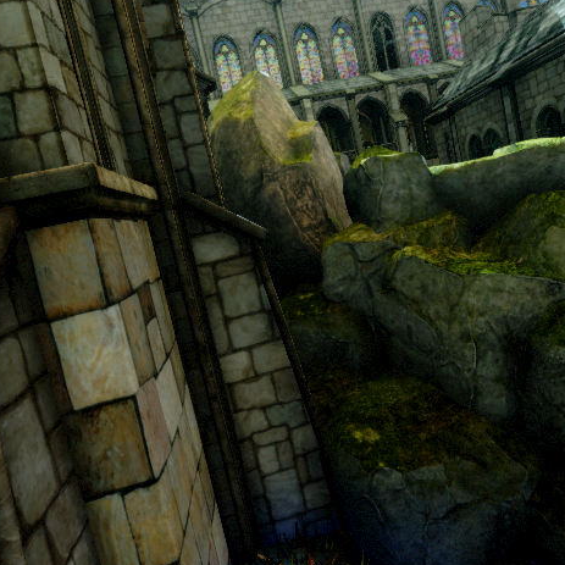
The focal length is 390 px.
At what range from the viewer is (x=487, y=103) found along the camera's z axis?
13324 millimetres

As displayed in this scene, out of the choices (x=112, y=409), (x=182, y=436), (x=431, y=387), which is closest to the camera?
(x=112, y=409)

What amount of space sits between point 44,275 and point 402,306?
4130mm

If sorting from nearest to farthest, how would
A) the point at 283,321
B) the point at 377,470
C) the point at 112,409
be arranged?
the point at 112,409, the point at 377,470, the point at 283,321

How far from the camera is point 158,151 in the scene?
13.2 ft

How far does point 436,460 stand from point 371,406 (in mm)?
877

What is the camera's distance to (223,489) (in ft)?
15.2

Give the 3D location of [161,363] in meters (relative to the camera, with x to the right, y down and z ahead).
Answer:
(-1.04, 0.68, 3.54)

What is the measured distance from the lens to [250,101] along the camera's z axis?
8144 millimetres

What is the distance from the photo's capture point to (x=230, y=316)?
4.48 metres

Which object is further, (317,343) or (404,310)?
(317,343)

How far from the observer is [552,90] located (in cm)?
1052

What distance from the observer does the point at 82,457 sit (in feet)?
9.21

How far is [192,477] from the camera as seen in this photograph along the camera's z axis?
378 centimetres

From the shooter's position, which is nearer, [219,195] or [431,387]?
[219,195]

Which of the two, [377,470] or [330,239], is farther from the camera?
[330,239]

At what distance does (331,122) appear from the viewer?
2841cm

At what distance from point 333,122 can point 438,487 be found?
2811cm

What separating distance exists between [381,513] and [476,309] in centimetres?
230

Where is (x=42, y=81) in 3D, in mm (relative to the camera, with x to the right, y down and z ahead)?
(-1547, -1307, 2487)

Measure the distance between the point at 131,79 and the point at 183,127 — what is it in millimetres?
661

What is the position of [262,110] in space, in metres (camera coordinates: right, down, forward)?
(-0.41, -3.74, 8.16)

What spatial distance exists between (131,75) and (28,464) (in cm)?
345
